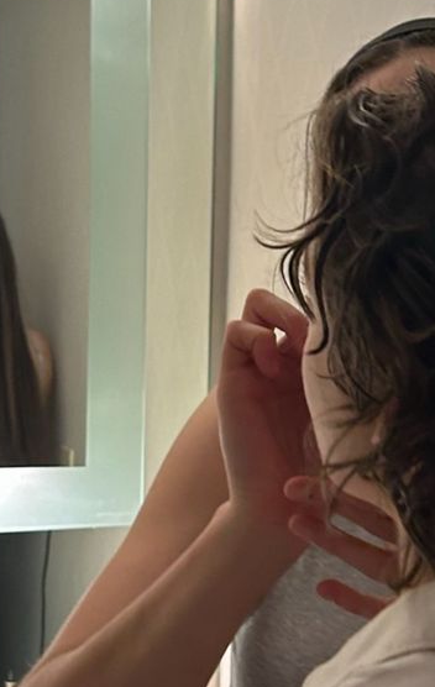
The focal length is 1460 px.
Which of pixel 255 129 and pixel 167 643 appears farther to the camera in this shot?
pixel 255 129

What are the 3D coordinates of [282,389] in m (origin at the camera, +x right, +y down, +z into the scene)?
(0.03, 0.02, 0.77)

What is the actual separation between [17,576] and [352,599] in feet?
4.31

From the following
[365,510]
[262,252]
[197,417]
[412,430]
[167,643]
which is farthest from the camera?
[262,252]

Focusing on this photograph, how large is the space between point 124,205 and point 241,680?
108 centimetres

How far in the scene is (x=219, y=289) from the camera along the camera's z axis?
6.69 feet

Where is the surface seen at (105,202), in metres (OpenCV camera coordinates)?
(-0.15, -0.19, 1.99)

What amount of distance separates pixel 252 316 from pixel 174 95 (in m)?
1.23

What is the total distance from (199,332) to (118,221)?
0.62 feet

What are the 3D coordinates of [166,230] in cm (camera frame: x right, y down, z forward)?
(-7, -15, 203)

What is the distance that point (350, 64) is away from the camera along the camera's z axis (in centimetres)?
104

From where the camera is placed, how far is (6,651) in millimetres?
1936

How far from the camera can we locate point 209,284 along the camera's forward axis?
2033mm

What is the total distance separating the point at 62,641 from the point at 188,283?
44.1 inches

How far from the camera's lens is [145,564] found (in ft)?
3.20

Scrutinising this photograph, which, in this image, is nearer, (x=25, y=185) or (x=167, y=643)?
(x=167, y=643)

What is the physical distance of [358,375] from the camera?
0.51m

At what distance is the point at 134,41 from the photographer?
6.55ft

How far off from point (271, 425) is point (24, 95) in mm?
1254

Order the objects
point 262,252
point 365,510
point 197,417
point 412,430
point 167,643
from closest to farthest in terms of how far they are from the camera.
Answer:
point 412,430 < point 365,510 < point 167,643 < point 197,417 < point 262,252

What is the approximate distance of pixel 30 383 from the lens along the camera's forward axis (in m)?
1.94

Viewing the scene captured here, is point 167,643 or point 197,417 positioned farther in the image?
point 197,417

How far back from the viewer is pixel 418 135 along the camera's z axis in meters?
0.49
